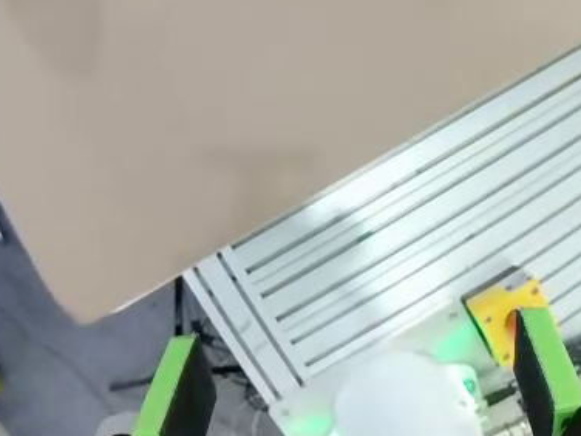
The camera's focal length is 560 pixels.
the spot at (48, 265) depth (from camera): 440 millimetres
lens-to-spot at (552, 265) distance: 589 millimetres
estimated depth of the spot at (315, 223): 579 millimetres
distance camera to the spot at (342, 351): 598 millimetres
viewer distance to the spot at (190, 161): 430 millimetres
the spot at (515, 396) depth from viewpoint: 560 millimetres
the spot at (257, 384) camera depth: 603 millimetres
